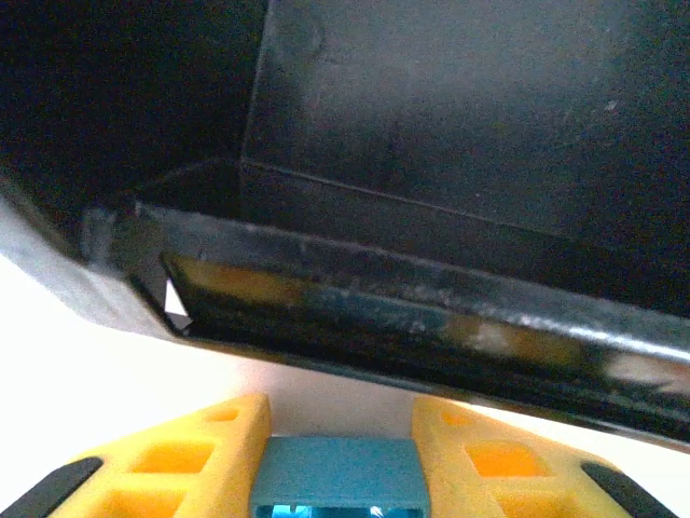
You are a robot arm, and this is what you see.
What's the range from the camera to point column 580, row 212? 0.084 m
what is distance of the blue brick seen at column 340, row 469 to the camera 0.077 m
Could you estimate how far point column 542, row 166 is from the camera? 0.082 m
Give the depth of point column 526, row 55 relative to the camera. 0.079 m
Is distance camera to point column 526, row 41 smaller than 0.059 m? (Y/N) N
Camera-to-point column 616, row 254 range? 0.083 m
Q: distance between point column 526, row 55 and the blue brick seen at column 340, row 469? 0.084 m
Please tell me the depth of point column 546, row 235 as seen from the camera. 0.083 m
